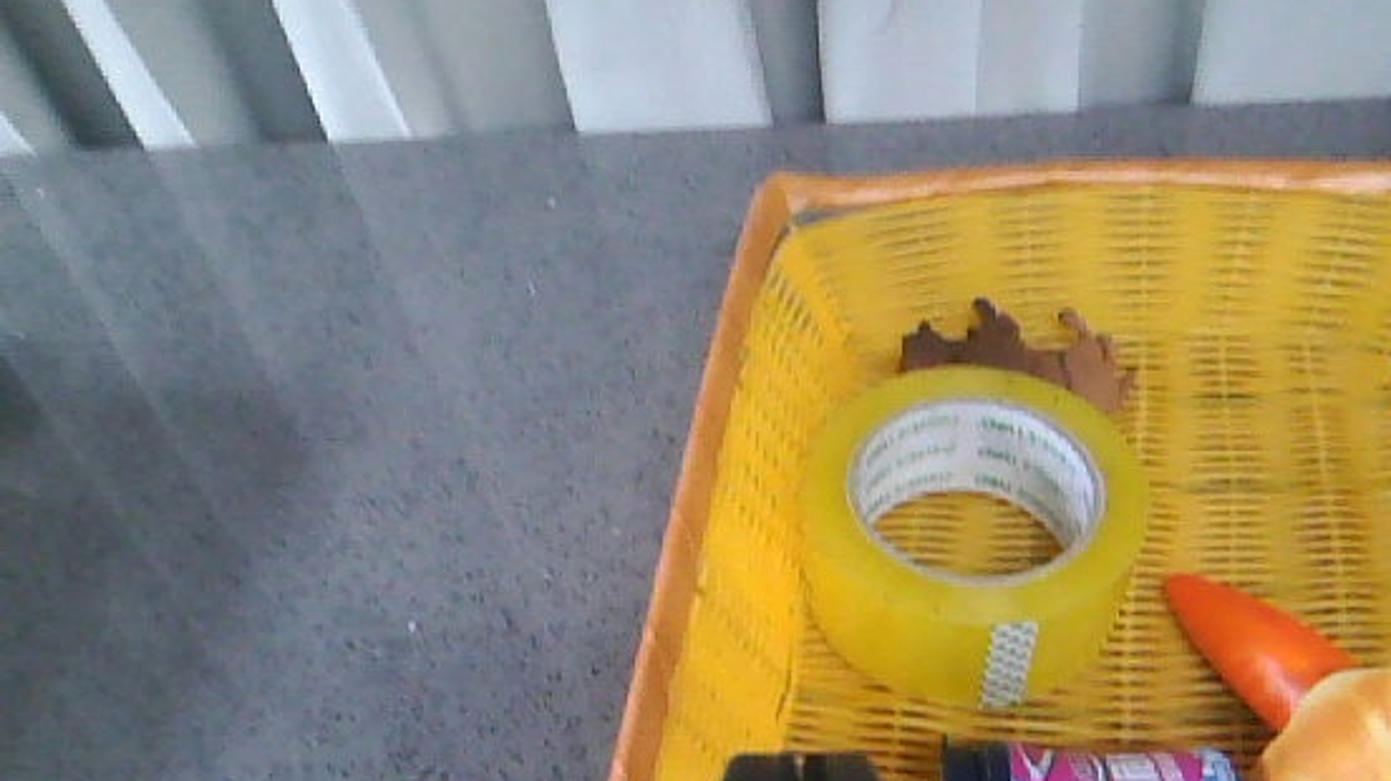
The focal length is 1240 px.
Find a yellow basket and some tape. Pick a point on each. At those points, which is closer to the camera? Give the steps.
Yellow basket: pixel (1369, 419), depth ≈ 46.5 cm
Tape: pixel (966, 641), depth ≈ 37.4 cm
Depths: 37.4 < 46.5
Closer to the camera: tape
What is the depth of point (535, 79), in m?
0.65
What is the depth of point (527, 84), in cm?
64.8
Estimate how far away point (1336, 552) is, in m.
0.43
